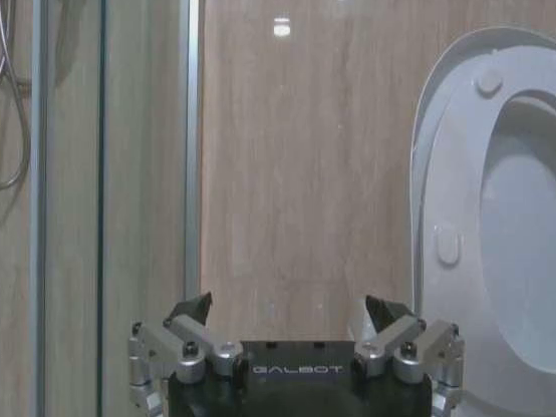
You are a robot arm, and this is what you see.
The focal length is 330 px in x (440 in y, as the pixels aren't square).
1. How do pixel 395,127 and pixel 517,270 compare, which is closer to the camera?
pixel 517,270
2. How do pixel 88,350 and pixel 306,11 compare, which is closer to the camera?
pixel 88,350
3. Checking: how far is pixel 395,127 from pixel 88,350, in centimeters? Just the number.
64.9
4. Is pixel 221,205 less than 40 cm out from the lens?
No.
5. What's the 3D distance pixel 517,270 to pixel 221,205, in centimeters? Just the number.
55.0
6. From this vantage point, how far off is pixel 360,58, in centimeters? Just the number.
73.3
7. Depth estimate for pixel 241,288, please. Give it in centimeters. Just the number.
70.6
